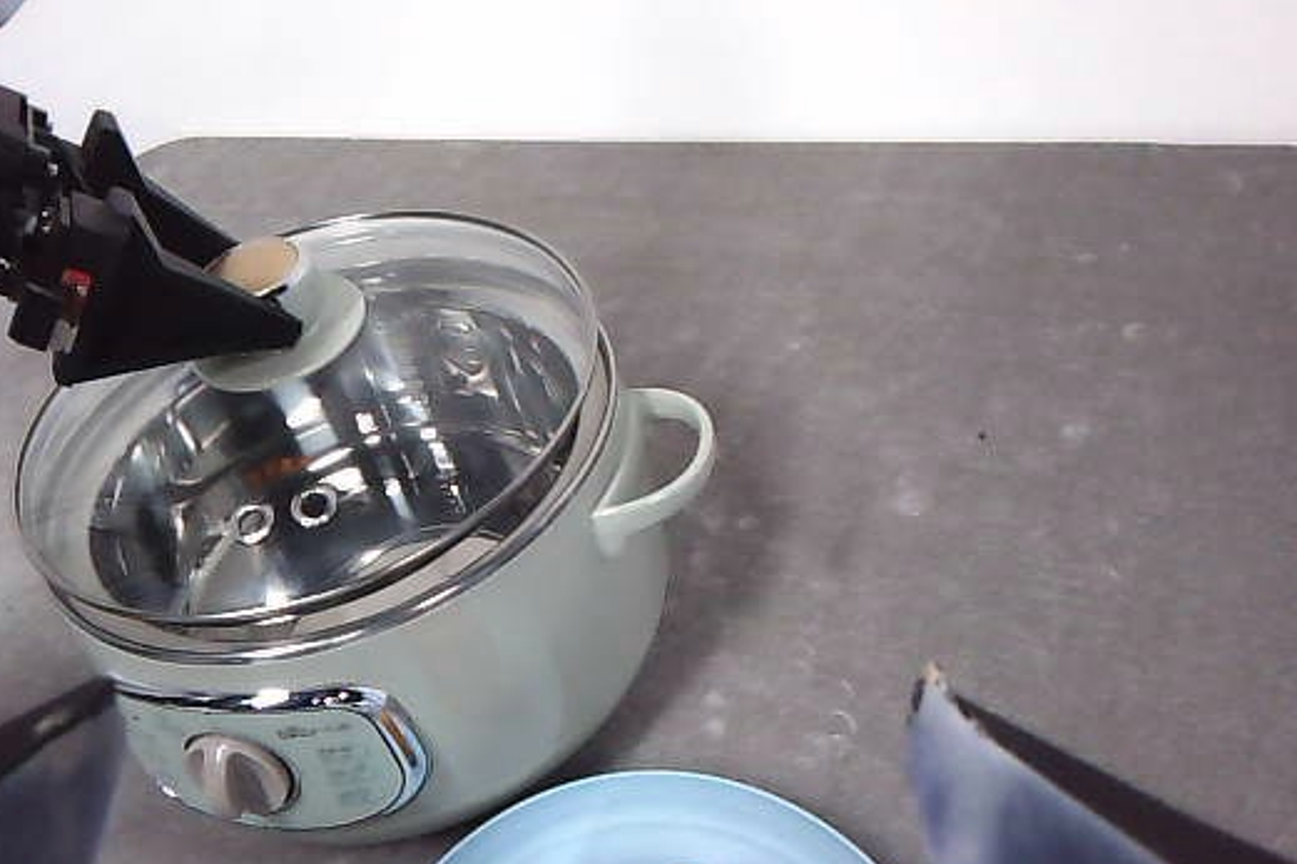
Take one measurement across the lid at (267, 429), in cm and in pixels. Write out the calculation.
Actual size ≈ 23.7 cm
Opposite edges: (15, 497), (594, 342)
Size in pixels = √((594 - 15)² + (497 - 342)²) = 599 px
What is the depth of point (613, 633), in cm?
42.9
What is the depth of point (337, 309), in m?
0.483
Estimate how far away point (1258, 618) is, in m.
0.442
